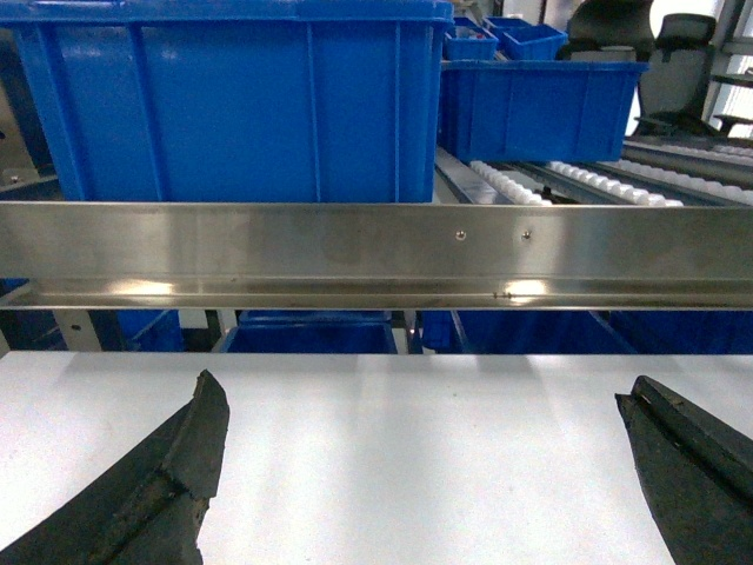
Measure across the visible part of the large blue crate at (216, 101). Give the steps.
Physical span ≈ 32.7 cm
Edges: (34, 101), (438, 101)
Span in pixels = 438 − 34 = 404 px
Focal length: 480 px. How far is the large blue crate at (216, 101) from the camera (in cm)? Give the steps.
Distance = focal length × physical span ÷ span in pixels = 480 × 32.7 ÷ 404 = 38.9 cm
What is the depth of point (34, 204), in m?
0.390
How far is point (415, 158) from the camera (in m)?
0.397
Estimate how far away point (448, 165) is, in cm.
84.2
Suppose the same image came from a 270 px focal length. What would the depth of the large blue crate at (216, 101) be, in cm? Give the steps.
Distance = focal length × physical span ÷ span in pixels = 270 × 32.7 ÷ 404 = 21.9 cm
